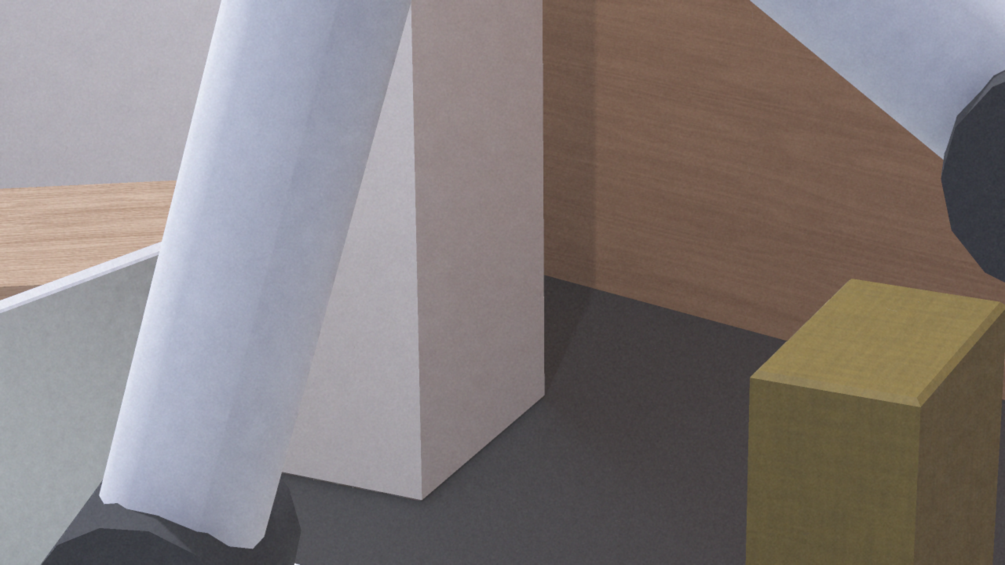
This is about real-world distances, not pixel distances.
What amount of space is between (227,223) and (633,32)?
277.7 centimetres

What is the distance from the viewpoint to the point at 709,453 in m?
3.443

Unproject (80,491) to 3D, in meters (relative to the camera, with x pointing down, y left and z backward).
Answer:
(0.092, 0.185, -1.277)

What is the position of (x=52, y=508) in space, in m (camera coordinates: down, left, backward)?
(0.098, 0.195, -1.268)

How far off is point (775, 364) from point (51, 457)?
68.4cm

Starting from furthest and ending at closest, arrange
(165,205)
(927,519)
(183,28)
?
(183,28), (165,205), (927,519)

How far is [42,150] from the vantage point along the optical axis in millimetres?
3394

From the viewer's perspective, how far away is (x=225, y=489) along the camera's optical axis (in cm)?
107.2

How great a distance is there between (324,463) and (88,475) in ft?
6.864

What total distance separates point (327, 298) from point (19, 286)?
49.16 inches

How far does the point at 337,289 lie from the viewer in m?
3.277

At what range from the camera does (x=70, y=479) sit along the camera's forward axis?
1269 mm

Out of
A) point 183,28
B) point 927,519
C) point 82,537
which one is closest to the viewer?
point 82,537

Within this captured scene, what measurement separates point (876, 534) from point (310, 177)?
0.876 metres

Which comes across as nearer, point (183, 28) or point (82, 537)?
point (82, 537)

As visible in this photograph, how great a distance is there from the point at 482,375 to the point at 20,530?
2173 millimetres

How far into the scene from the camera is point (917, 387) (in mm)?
1796

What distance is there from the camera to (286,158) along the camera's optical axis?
101.5 cm

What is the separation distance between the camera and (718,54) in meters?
3.700

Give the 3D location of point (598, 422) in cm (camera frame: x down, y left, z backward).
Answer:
(17.0, -11.6, -352.9)

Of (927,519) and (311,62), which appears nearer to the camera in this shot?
(311,62)

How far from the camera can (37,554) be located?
4.171 ft
